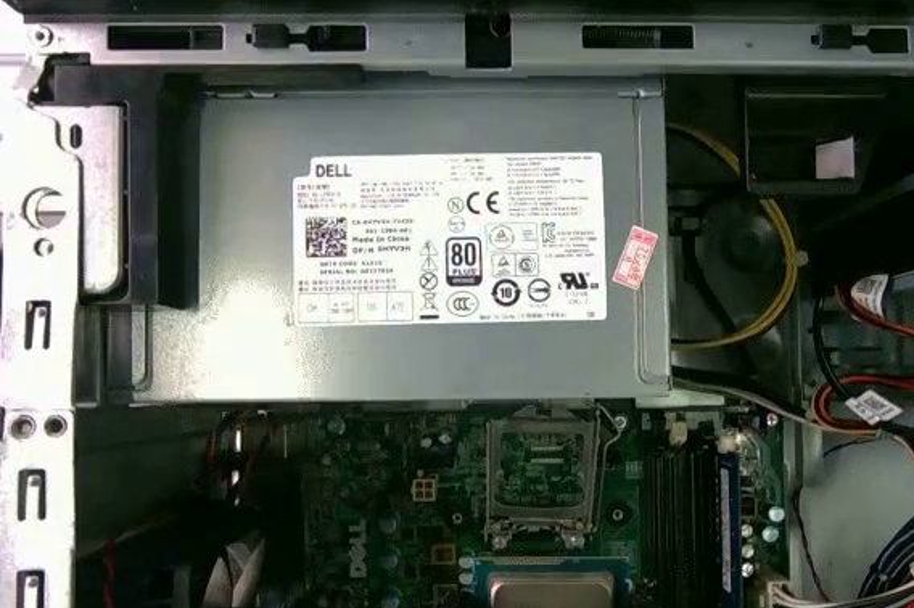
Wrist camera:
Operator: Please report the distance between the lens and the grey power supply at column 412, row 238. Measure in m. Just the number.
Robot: 0.159
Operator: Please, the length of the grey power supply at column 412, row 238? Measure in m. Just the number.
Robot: 0.116
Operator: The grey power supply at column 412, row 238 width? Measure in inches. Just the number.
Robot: 3.1
